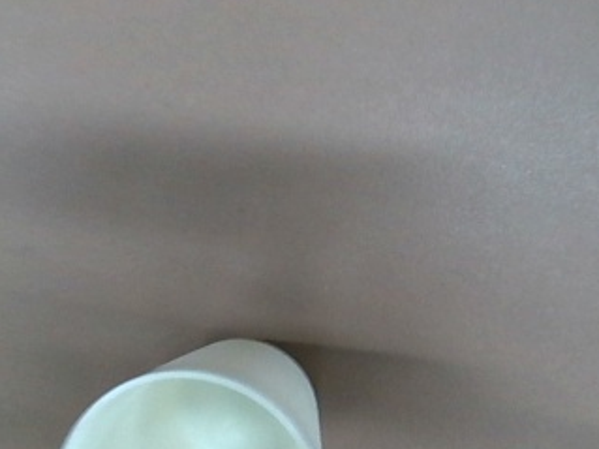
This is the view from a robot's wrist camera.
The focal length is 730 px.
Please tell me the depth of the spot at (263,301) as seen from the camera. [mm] 271 mm
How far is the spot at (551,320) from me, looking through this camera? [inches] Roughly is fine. 10 in
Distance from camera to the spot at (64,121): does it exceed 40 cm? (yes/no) no
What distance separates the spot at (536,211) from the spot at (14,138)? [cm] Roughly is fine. 20 cm
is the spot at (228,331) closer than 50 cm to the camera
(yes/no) yes
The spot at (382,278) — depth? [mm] 264 mm
